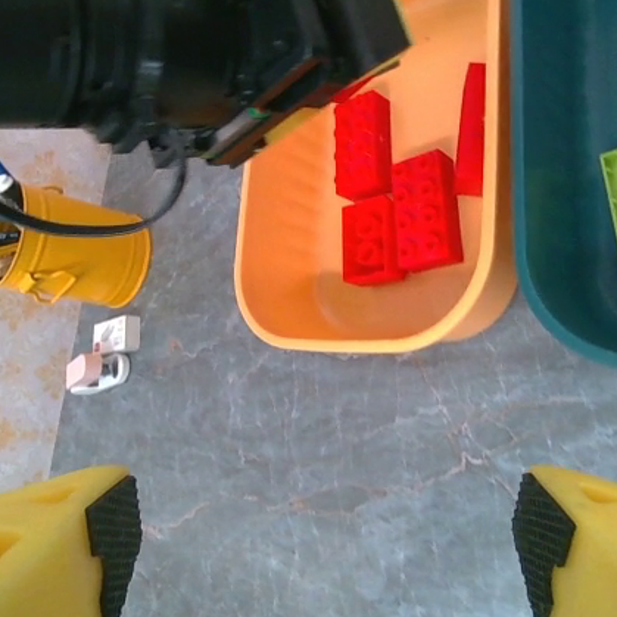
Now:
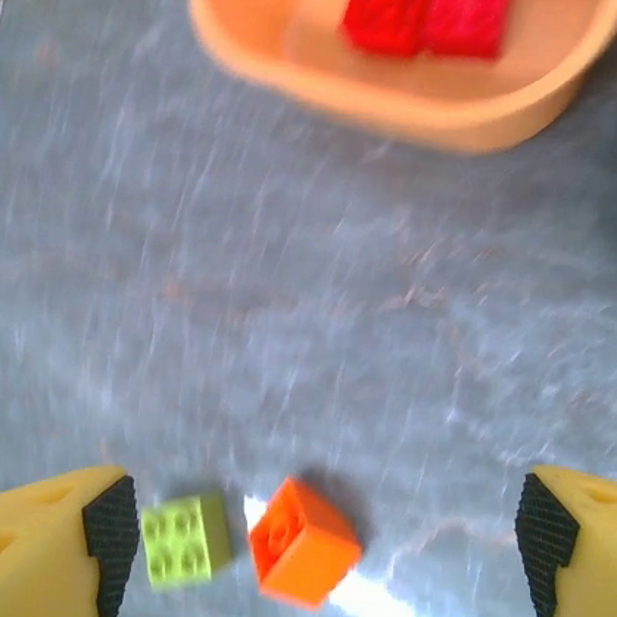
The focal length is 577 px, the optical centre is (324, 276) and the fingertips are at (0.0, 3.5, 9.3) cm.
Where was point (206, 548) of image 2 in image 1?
out of view
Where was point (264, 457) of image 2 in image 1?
out of view
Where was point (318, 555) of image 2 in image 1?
out of view
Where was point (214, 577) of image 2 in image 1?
out of view
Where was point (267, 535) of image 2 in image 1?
out of view
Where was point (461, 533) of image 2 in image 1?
out of view
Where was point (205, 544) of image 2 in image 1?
out of view
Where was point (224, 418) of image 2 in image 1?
[363, 605]
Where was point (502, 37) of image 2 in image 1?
[461, 242]
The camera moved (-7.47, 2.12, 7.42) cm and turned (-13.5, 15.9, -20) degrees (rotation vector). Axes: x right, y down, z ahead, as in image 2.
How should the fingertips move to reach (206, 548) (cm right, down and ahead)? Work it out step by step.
Match in image 1: out of view, so can't triangulate
Depth ≈ 24.3 cm
Right of the camera = (x - centre x) · depth / focal length = (206 - 324) · 24.3 / 577 = -5.0 cm
Down from the camera = (y - centre y) · depth / focal length = (548 - 276) · 24.3 / 577 = 11.5 cm
From the fingertips = (right, down, depth) - fingertips = (-5.0, 11.5, 24.3) - (0.0, 3.5, 9.3) = (-5.0, 8.0, 15.0) cm
Between the fingers? no
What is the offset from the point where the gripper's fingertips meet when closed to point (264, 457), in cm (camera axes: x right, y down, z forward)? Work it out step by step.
Match in image 1: out of view, so can't triangulate
Depth ≈ 26.0 cm
Right of the camera = (x - centre x) · depth / focal length = (264 - 324) · 26.0 / 577 = -2.7 cm
Down from the camera = (y - centre y) · depth / focal length = (457 - 276) · 26.0 / 577 = 8.2 cm
From the fingertips = (right, down, depth) - fingertips = (-2.7, 8.2, 26.0) - (0.0, 3.5, 9.3) = (-2.7, 4.7, 16.7) cm
Between the fingers? no
